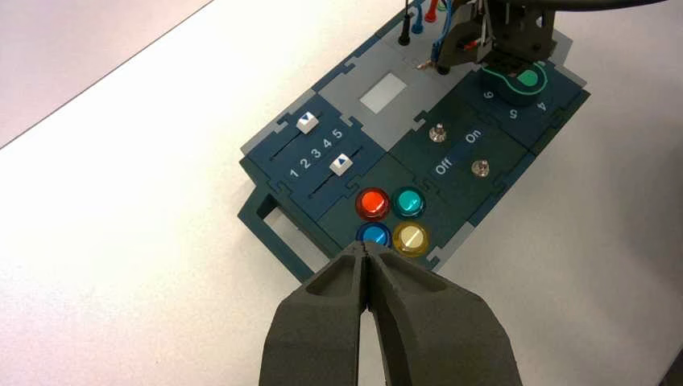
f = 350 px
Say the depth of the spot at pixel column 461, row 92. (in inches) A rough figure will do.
14 inches.
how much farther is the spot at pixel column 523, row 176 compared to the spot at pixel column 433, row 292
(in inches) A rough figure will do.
13 inches.
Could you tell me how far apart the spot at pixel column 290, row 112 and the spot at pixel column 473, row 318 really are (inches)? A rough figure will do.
13 inches.
